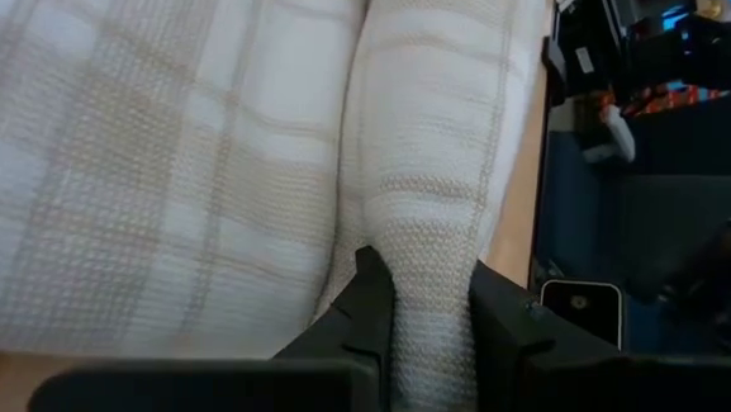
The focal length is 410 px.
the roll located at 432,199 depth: 89 millimeters
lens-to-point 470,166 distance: 93 millimeters
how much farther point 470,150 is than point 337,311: 23 millimeters
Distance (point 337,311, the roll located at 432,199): 33 millimeters
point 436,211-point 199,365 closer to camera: point 199,365
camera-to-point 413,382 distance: 76 millimeters
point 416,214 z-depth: 88 millimeters
